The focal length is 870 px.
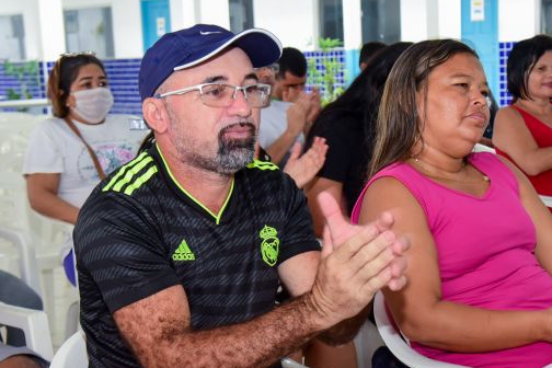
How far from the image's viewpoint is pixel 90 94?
3917mm

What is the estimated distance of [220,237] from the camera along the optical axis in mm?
1743

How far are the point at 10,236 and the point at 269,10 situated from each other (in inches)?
461

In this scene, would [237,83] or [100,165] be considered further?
[100,165]

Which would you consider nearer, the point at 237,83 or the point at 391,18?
the point at 237,83

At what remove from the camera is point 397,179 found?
2080 millimetres

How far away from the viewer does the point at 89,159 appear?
3.92m

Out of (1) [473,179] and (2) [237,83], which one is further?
(1) [473,179]

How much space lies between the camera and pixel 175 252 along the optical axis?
1.68m

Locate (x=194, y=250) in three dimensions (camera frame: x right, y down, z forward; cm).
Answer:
(-16, 13, 170)

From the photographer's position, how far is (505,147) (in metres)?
3.49

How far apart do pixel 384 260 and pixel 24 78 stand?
1665 cm

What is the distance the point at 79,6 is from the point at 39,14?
6268 mm

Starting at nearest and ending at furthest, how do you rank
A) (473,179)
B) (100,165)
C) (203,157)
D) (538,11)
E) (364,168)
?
(203,157), (473,179), (364,168), (100,165), (538,11)

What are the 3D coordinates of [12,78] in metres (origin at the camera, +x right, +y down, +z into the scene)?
(-5.20, -2.08, 17.40)

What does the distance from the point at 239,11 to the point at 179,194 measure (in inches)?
560

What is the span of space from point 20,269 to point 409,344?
6.93ft

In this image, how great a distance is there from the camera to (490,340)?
1.95 m

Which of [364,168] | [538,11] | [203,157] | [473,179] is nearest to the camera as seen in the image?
[203,157]

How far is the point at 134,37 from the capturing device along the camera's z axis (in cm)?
1696

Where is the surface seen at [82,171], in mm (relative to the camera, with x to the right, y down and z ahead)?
(-861, -56, 3910)

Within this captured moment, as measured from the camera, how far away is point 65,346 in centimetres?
183

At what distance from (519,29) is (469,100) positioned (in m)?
10.7
